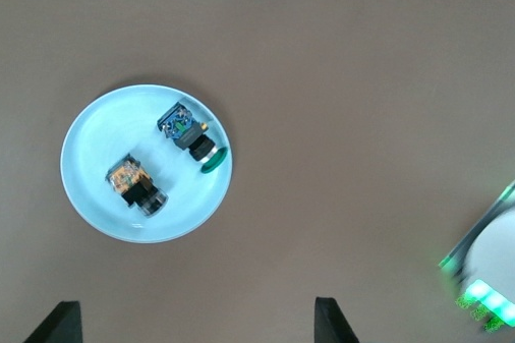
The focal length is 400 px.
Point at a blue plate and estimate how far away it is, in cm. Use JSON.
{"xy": [91, 165], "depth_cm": 44.0}
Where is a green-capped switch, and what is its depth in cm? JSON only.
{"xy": [192, 139], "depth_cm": 42.0}
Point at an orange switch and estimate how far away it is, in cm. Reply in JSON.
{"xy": [137, 187], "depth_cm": 42.7}
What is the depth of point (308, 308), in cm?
56.6
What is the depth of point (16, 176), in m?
0.430
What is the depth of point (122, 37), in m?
0.404
